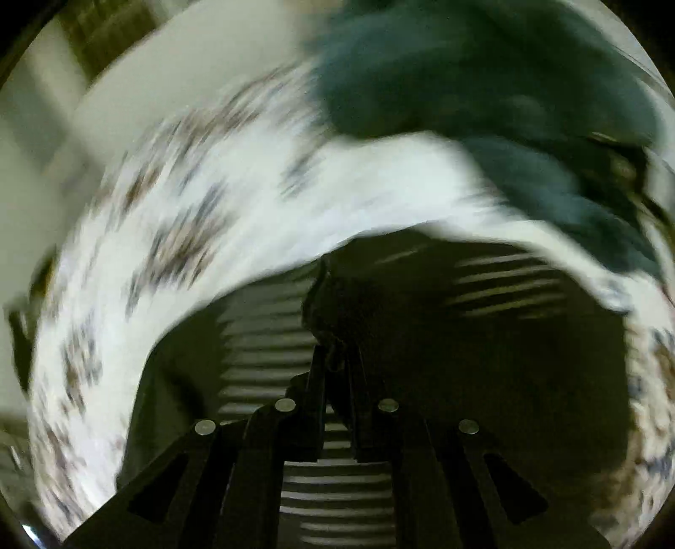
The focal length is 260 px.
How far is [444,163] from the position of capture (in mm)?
356

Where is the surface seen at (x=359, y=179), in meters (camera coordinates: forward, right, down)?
(0.361, 0.028, -0.155)

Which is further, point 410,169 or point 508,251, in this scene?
point 410,169

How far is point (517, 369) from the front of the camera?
8.21 inches

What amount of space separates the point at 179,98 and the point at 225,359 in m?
1.55

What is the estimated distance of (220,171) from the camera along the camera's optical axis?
44.6cm

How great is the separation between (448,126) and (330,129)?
0.22 metres

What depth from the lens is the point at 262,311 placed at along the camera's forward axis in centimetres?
28.5

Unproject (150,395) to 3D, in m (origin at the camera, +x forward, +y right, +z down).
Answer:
(0.252, -0.252, 0.148)

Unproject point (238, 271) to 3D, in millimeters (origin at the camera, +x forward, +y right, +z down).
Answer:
(314, -131, -16)

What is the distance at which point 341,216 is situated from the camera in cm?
33.1

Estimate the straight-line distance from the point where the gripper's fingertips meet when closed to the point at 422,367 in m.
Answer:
0.12

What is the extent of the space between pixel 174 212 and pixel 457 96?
550 millimetres

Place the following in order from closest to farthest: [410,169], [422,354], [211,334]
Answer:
[422,354]
[211,334]
[410,169]

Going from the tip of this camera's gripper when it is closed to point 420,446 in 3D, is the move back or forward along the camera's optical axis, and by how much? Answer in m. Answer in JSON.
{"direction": "back", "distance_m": 0.071}

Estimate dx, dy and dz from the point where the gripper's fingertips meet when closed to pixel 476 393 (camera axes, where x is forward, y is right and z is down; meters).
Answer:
(0.071, 0.124, 0.064)

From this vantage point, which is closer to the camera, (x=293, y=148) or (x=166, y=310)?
(x=166, y=310)

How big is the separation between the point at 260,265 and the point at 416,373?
219 millimetres

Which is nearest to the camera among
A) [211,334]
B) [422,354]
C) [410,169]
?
[422,354]

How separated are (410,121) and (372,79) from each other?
0.10 m

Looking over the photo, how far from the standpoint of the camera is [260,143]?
1.526ft

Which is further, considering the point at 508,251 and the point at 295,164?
the point at 295,164

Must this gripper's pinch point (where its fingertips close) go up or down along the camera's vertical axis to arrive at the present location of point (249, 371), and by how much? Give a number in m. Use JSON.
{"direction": "down", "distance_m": 0.055}

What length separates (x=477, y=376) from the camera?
210 millimetres

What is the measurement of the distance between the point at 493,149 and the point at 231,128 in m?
0.60

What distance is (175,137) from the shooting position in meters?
0.64

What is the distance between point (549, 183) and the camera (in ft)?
0.91
